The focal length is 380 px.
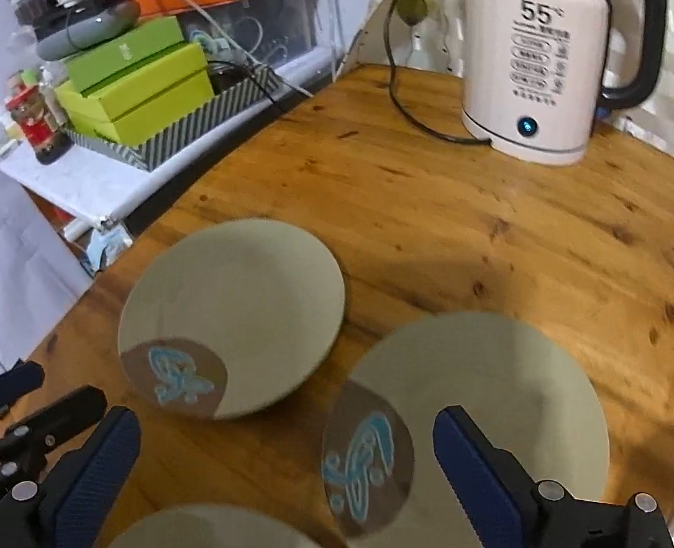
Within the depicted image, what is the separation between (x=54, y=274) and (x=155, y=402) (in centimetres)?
105.2

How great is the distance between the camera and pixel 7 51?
0.55 m

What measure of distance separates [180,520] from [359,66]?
57.4cm

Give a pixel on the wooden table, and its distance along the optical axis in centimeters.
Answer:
(503, 229), 27.0 centimeters

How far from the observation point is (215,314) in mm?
237

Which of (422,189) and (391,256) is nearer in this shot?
(391,256)

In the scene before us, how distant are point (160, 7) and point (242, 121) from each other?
26.4 centimetres

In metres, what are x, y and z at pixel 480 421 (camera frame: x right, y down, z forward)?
(0.075, 0.073, 0.176)

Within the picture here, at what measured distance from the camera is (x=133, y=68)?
0.37 meters

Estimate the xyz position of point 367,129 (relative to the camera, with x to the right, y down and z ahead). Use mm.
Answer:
(35, -150, 378)

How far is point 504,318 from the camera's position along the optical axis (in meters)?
0.20

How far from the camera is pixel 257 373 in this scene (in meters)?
0.20

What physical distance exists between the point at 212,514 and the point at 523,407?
0.17m

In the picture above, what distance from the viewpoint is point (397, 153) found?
0.34 m

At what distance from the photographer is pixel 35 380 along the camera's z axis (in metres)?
0.18

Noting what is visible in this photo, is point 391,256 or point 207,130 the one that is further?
point 207,130

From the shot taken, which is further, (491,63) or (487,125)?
(487,125)

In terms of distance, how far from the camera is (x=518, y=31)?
243 mm
